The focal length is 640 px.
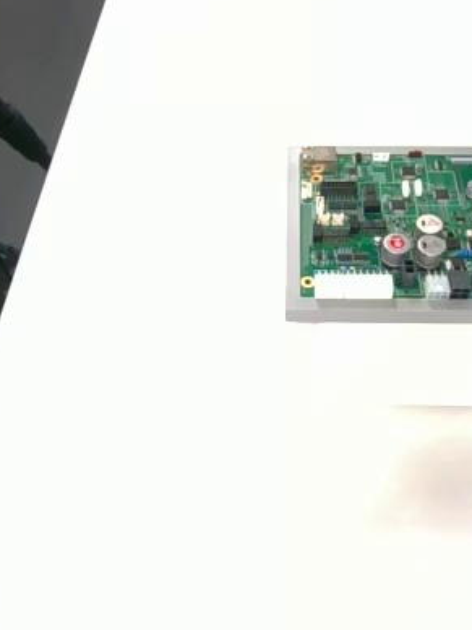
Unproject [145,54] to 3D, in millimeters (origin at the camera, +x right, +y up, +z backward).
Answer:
(-121, 349, -857)

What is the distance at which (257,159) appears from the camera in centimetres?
72.7

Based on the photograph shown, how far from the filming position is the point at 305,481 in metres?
0.508

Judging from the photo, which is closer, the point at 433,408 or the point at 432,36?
the point at 433,408

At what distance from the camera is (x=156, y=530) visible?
494 mm

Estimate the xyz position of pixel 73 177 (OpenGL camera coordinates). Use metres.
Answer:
(-0.180, 0.154, -0.724)

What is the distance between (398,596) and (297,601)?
0.073m

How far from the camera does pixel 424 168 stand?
19.90 inches

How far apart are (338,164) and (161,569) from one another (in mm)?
341

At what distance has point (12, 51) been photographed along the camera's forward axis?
77.09 inches

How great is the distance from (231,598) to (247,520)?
0.188 ft

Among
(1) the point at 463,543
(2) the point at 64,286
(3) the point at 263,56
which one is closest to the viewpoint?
(1) the point at 463,543

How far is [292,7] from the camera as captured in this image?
911 millimetres

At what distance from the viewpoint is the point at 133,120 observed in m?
0.776

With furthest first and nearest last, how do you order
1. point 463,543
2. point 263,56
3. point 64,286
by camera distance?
point 263,56 > point 64,286 > point 463,543

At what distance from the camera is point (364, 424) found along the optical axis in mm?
533

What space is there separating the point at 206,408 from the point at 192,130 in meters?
0.368

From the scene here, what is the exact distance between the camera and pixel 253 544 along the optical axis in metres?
0.483

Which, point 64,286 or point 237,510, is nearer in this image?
point 237,510

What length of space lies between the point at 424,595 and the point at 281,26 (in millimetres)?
749

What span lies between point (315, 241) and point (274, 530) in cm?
22.2

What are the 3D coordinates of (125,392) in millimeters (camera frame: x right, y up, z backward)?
(-95, -67, -564)
